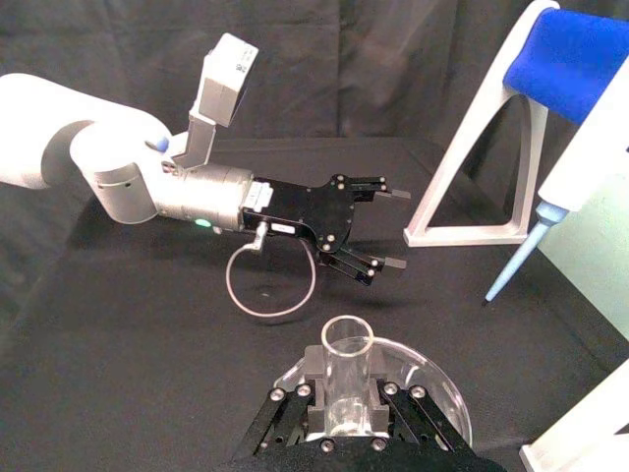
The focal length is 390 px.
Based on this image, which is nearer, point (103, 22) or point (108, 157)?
point (108, 157)

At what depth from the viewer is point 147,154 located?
1.086 feet

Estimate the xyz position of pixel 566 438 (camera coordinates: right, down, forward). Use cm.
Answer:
(17.1, 13.6, 26.0)

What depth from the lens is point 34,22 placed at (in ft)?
2.017

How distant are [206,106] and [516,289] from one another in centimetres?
39.1

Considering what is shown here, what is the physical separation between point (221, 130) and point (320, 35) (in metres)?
0.248

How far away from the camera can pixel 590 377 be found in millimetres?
360

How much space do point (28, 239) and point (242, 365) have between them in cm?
72.9

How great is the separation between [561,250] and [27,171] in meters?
0.933

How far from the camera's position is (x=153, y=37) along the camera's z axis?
63.8cm

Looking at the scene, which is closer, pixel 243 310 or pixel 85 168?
pixel 85 168

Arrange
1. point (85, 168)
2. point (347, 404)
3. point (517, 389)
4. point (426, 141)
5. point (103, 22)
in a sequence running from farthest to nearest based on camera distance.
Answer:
point (426, 141)
point (103, 22)
point (517, 389)
point (85, 168)
point (347, 404)

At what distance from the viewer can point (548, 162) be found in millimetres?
745

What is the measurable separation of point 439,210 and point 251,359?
35.6cm

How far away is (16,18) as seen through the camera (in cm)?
61.0

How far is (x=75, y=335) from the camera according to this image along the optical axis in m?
0.363

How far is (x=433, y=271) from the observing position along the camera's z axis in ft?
1.525

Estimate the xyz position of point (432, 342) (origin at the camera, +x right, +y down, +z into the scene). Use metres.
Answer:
(0.118, 0.105, 0.382)

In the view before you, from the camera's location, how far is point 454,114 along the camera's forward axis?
29.51 inches

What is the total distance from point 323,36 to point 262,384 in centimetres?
57.1

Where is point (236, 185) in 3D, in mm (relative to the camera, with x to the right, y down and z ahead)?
(-68, -45, 339)

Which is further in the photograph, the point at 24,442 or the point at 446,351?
the point at 446,351

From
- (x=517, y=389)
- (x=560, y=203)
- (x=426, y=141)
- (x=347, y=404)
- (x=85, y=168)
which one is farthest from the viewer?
(x=426, y=141)
